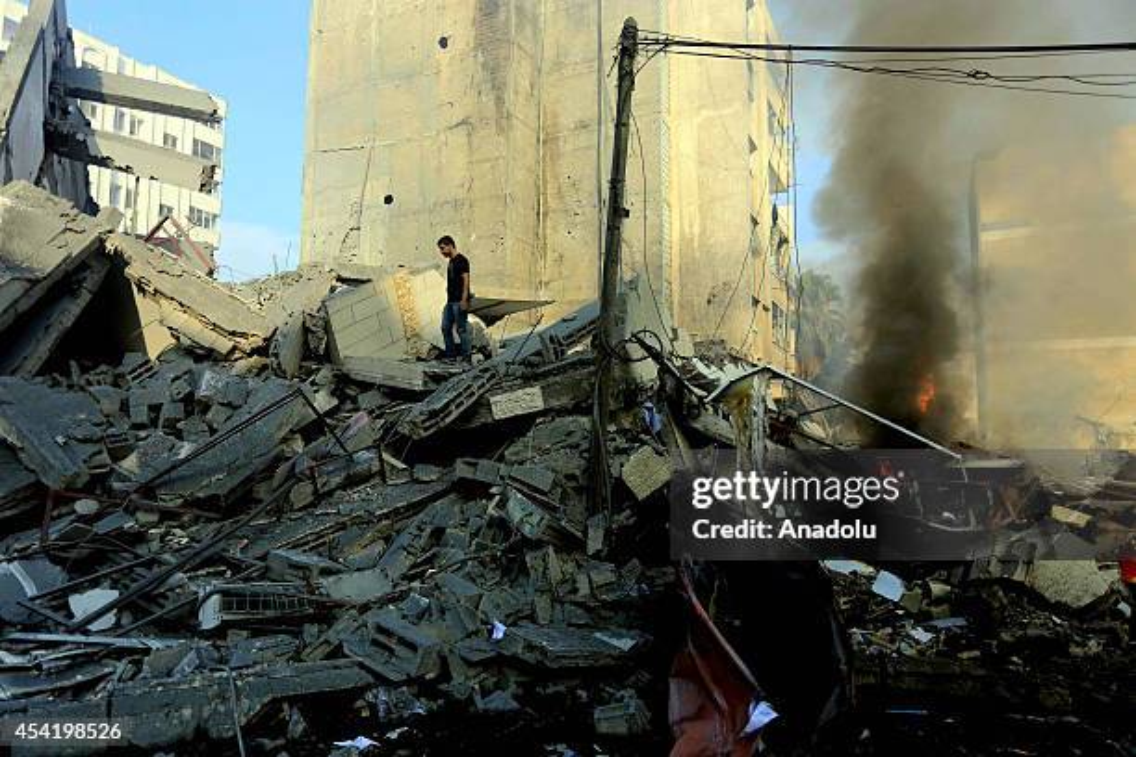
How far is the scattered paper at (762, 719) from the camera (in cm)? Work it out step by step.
Edge pixels: (742, 733), (773, 708)
Physical size ≈ 19.4 cm
Size in the image = √((773 − 742)² + (733 − 708)²) = 40 px
Focal length ≈ 810 px
Distance = focal length × physical size ÷ size in the image = 810 × 19.4 ÷ 40 = 392.8 cm
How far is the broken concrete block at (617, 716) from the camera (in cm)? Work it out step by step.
Edge pixels: (592, 716), (651, 716)
Physical size ≈ 35.1 cm
Size in the image = 651 − 592 = 59 px
Distance = focal length × physical size ÷ size in the image = 810 × 35.1 ÷ 59 = 481.9 cm
